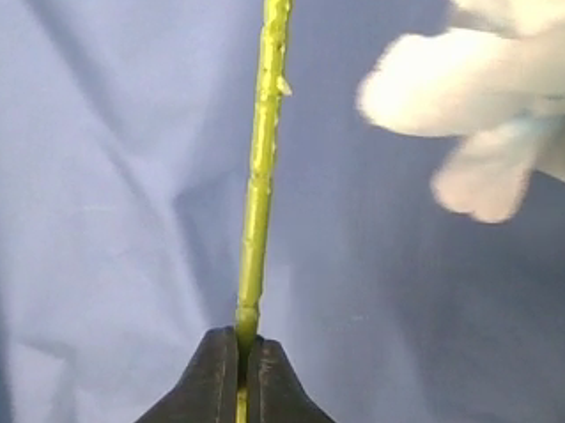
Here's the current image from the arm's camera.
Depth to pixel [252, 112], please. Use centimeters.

The camera is 20.2 centimeters from pixel [252, 112].

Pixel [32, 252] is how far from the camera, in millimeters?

242 millimeters or so.

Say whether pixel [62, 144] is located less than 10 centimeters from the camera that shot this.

no

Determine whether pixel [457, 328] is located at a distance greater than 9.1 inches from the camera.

no

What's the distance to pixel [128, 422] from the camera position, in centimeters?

It's about 25.7 centimeters away.

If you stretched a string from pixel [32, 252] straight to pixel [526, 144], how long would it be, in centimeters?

My estimate is 17.9 centimeters.

